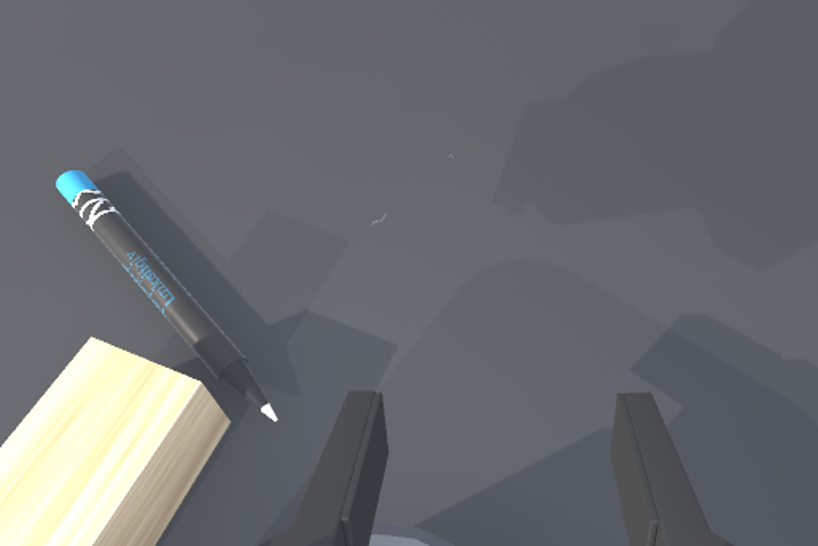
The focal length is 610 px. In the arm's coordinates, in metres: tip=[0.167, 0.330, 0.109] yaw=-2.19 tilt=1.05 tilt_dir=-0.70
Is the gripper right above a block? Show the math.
Block: at (97, 460)
Going straight down, the gripper lands at: (468, 491)
Error right in the image ~ -0.091 m
Error up in the image ~ -0.003 m
Image right, in the arm's axes = (cos(yaw), sin(yaw)) = (cos(-2.19), sin(-2.19)) = (-0.580, -0.814)
Image up, in the arm's axes = (-sin(yaw), cos(yaw)) = (0.814, -0.580)
Move = error right * image right + error up * image up = -0.091 * (-0.580, -0.814) + (-0.003) * (0.814, -0.580) = (0.050, 0.076) m
Goal = tip + move = (0.167, 0.330) + (0.050, 0.076) = (0.217, 0.406) m
Distance to move = sqrt(0.050**2 + 0.076**2) = 0.091 m
Lined up (within 0.02 m)? 0.091 >= 0.02, so no
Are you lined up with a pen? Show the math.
Pen: at (163, 288)
Going straight down, the gripper lands at: (468, 491)
Error right in the image ~ -0.100 m
Error up in the image ~ 0.055 m
Image right, in the arm's axes = (cos(yaw), sin(yaw)) = (cos(-2.19), sin(-2.19)) = (-0.580, -0.814)
Image up, in the arm's axes = (-sin(yaw), cos(yaw)) = (0.814, -0.580)
Move = error right * image right + error up * image up = -0.100 * (-0.580, -0.814) + 0.055 * (0.814, -0.580) = (0.103, 0.050) m
Goal = tip + move = (0.167, 0.330) + (0.103, 0.050) = (0.270, 0.380) m
Distance to move = sqrt(0.103**2 + 0.050**2) = 0.114 m
Lined up (within 0.02 m)? 0.114 >= 0.02, so no
